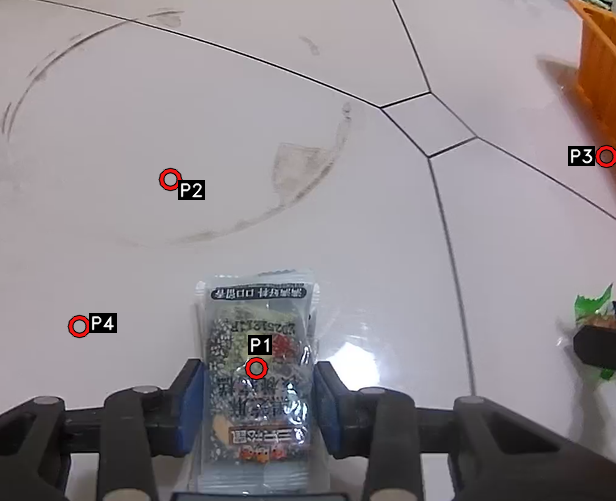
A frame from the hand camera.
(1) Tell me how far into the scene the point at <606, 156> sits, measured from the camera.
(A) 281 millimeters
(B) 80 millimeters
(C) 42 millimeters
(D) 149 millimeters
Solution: A
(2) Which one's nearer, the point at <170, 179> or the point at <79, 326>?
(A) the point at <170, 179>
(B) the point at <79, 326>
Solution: B
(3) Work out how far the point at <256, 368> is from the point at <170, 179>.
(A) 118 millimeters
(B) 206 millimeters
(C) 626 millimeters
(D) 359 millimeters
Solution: A
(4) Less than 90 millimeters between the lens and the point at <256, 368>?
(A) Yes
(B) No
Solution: B
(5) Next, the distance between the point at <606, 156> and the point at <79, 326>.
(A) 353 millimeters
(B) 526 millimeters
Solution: A
